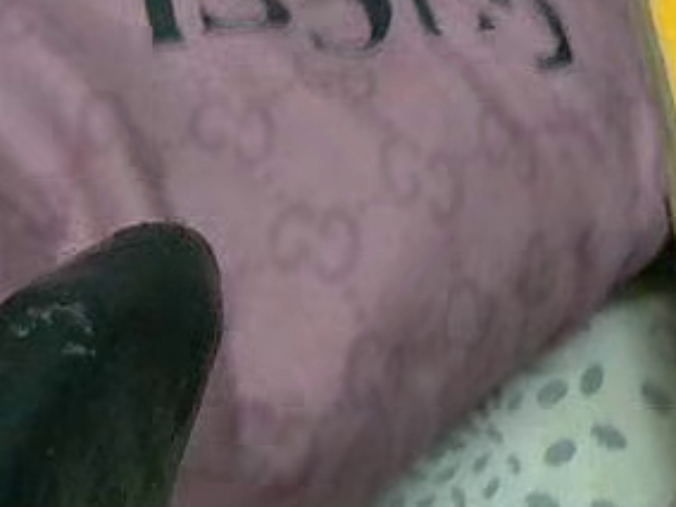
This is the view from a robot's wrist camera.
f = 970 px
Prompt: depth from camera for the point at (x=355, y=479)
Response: about 15.3 cm

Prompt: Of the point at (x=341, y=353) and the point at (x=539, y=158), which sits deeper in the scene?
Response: the point at (x=539, y=158)

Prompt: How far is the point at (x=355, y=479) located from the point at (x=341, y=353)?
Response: about 2.3 cm

